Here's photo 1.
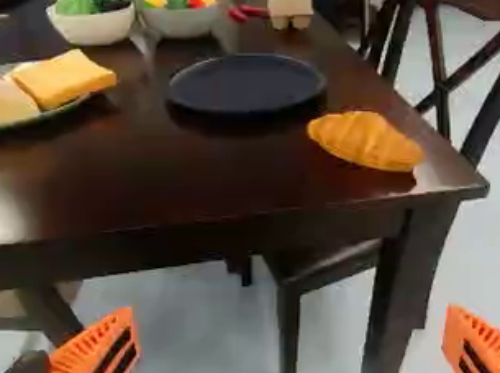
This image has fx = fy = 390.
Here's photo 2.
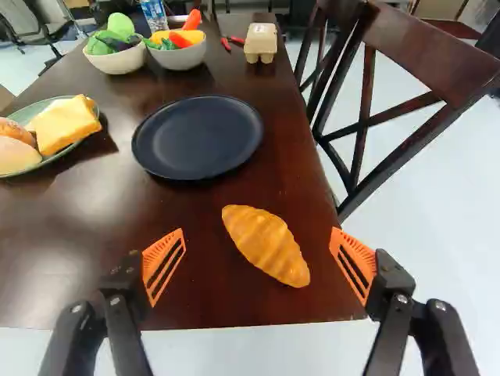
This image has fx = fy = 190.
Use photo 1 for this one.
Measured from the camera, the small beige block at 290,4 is 91.3 cm away.
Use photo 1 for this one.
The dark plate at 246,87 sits 65.5 cm from the camera.
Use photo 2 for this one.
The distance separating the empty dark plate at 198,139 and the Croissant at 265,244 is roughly 26.5 cm.
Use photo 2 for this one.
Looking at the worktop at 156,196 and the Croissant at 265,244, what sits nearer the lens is the Croissant.
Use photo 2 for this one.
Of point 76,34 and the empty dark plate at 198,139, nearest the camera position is the empty dark plate at 198,139.
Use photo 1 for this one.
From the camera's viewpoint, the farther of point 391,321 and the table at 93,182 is point 391,321.
